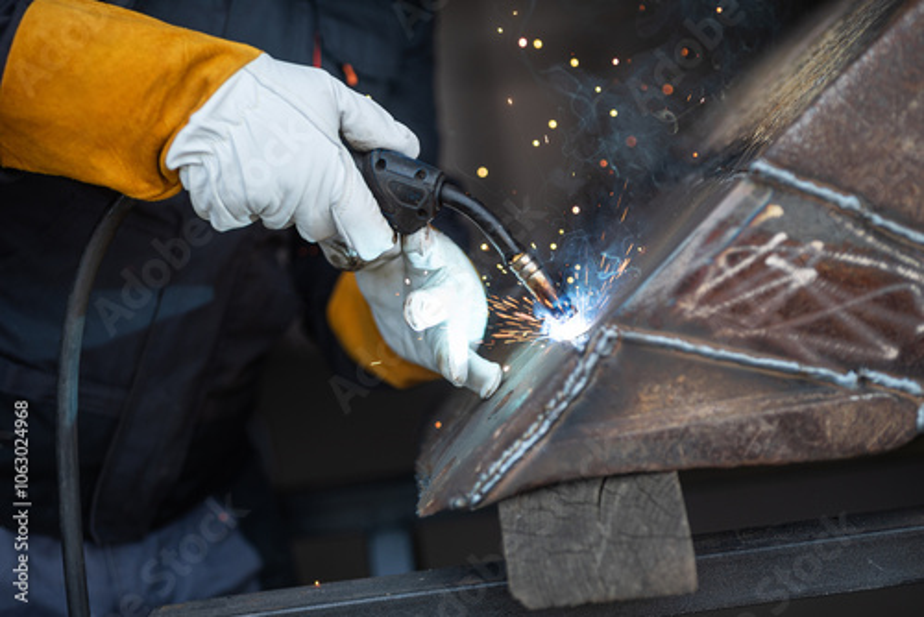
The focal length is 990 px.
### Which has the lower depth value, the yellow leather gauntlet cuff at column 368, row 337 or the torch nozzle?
The torch nozzle is nearer.

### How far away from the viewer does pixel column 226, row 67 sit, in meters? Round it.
I'd estimate 0.61 metres.

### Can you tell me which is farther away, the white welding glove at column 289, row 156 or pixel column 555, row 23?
Pixel column 555, row 23.

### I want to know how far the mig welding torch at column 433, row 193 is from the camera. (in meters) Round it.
0.64 metres.

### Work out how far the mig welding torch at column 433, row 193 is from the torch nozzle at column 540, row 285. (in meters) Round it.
Approximately 0.09 metres.

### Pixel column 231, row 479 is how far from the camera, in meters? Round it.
Its depth is about 0.95 metres.

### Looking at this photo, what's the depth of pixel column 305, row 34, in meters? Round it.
Roughly 0.84 metres.

